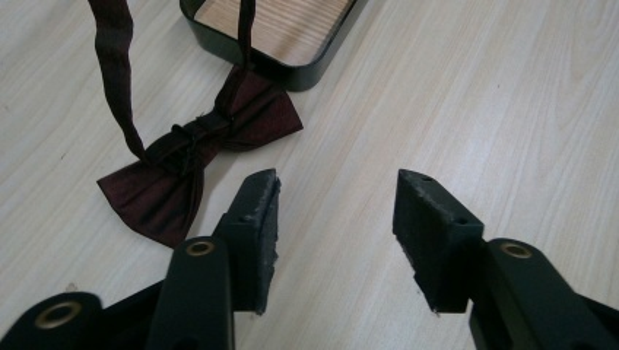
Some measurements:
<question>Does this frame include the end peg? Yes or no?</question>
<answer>No.</answer>
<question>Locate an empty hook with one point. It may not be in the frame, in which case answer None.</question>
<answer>None</answer>
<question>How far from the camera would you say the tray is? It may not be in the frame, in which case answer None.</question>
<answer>~189 mm.</answer>
